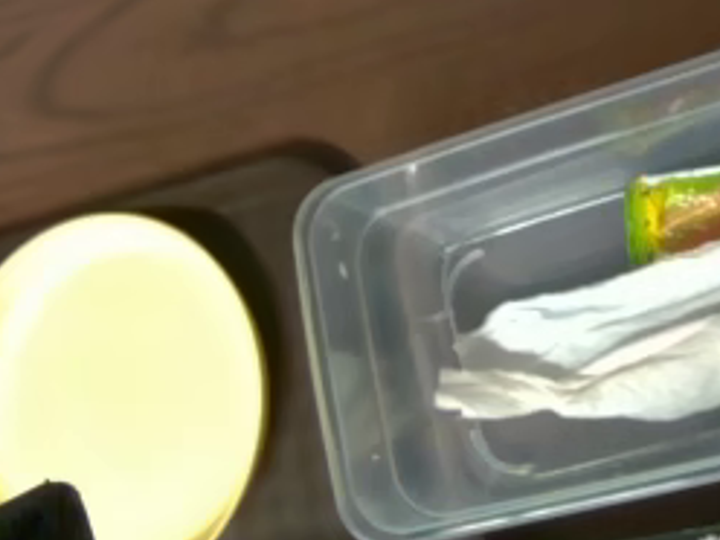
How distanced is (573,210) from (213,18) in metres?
0.226

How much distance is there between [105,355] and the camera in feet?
1.675

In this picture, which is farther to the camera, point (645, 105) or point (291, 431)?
point (291, 431)

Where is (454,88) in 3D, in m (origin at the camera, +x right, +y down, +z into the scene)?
(0.045, -0.086, 0.445)

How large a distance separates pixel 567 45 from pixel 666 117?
0.280 feet

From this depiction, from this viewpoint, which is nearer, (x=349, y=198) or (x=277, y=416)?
(x=349, y=198)

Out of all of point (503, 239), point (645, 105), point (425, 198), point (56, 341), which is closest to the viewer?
point (645, 105)

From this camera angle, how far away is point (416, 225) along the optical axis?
1.328 ft

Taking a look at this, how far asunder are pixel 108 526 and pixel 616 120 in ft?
1.044

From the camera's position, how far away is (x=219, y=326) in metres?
0.482

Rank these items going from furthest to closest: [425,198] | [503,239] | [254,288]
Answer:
[254,288] > [503,239] > [425,198]

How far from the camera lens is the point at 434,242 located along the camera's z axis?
1.397 ft

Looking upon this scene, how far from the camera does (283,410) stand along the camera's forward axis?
464 mm

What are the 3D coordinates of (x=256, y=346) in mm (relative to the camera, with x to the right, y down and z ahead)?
(-45, 35, 458)

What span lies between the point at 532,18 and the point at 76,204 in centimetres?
26.3

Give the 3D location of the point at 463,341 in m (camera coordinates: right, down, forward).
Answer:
(0.046, 0.031, 0.412)

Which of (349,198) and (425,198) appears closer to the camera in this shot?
(349,198)

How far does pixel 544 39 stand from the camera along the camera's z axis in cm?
42.7

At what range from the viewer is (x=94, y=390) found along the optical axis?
510mm

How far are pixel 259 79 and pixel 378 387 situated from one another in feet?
0.611

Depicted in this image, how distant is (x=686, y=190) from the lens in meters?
0.362

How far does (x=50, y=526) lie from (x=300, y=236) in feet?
0.847

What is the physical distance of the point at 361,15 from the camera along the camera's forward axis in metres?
0.473
